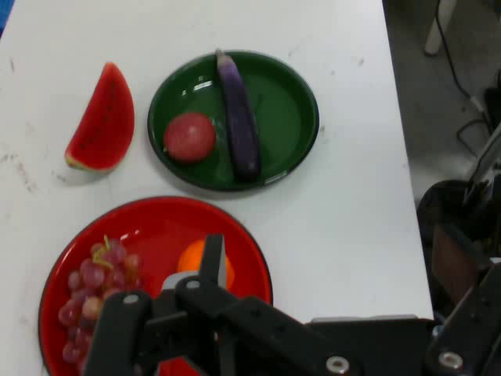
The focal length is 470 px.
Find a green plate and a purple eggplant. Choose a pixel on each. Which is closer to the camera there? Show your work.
Green plate: at (280, 97), depth ~ 64.5 cm
Purple eggplant: at (240, 124), depth ~ 58.3 cm
Depths: 58.3 < 64.5
Closer to the camera: purple eggplant
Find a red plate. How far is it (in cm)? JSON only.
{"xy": [155, 227], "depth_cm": 55.3}
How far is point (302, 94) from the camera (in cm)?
62.8
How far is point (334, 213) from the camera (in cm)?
56.7
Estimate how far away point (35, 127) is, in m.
0.64
